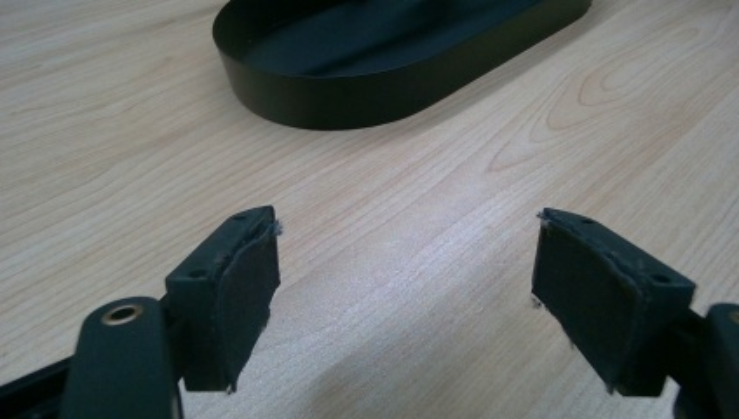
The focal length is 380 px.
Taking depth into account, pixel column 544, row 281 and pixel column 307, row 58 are 21.1 centimetres apart.
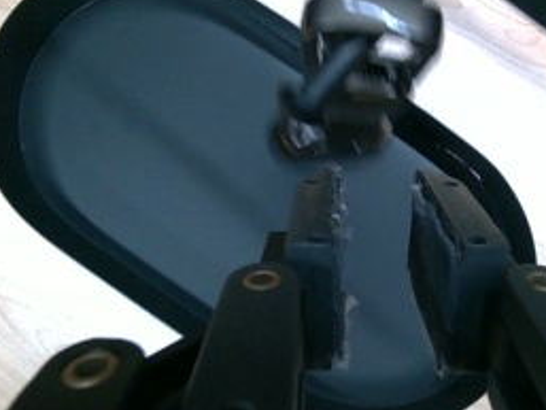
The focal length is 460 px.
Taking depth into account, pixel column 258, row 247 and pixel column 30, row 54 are 16.1 centimetres apart.
